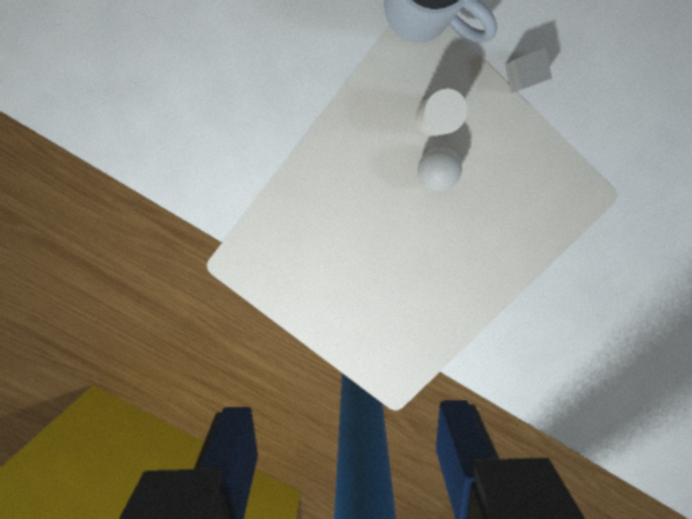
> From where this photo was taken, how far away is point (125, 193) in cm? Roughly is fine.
around 119 cm
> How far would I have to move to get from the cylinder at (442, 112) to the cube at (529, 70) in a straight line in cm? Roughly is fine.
around 9 cm
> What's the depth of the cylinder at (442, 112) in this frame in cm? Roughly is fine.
around 34 cm
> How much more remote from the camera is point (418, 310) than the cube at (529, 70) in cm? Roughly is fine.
around 9 cm
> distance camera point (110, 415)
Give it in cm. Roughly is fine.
around 130 cm
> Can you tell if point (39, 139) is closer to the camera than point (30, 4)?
no
